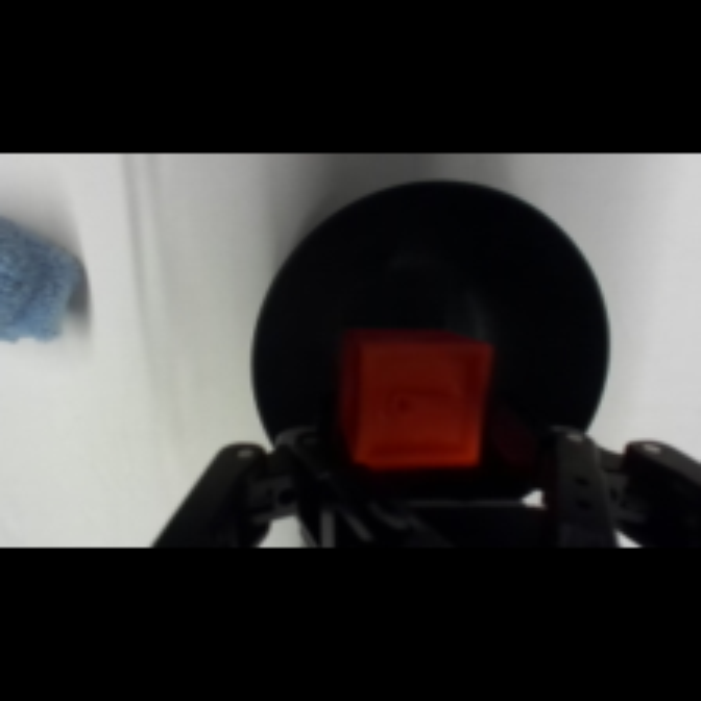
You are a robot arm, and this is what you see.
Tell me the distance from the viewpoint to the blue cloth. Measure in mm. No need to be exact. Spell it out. two hundred one millimetres
